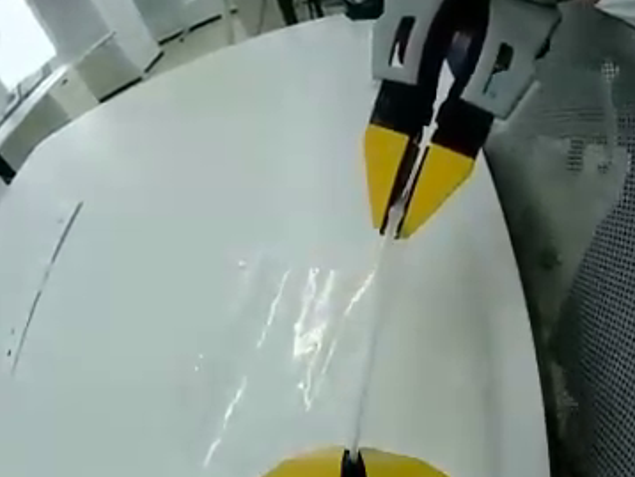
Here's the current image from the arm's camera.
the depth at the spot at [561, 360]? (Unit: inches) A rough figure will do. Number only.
8
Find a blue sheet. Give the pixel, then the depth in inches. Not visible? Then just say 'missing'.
missing
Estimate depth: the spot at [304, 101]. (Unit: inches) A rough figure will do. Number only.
19
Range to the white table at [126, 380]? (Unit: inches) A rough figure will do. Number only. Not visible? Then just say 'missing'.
12
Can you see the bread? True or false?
False
